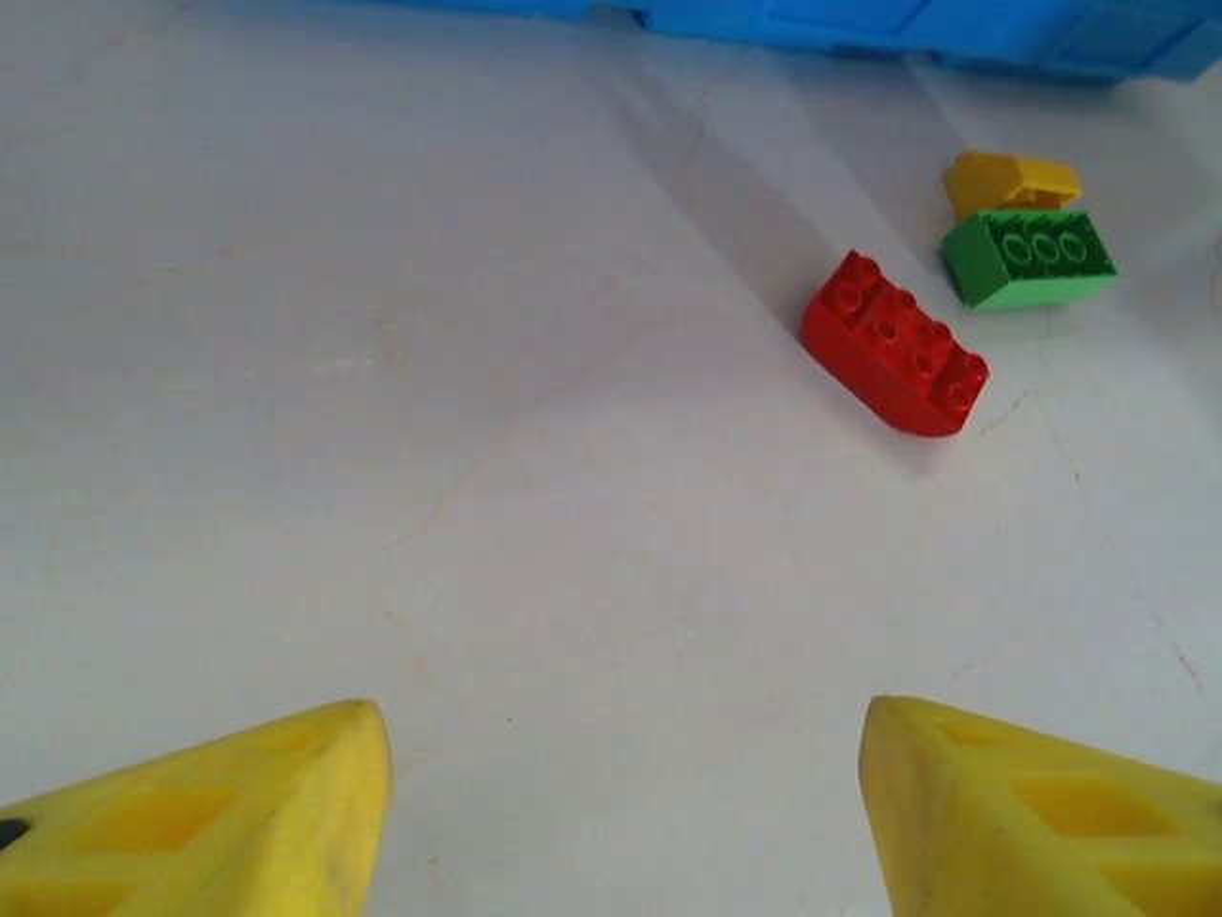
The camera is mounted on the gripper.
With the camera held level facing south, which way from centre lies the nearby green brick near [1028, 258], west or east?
west
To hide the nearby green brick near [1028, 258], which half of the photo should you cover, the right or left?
right
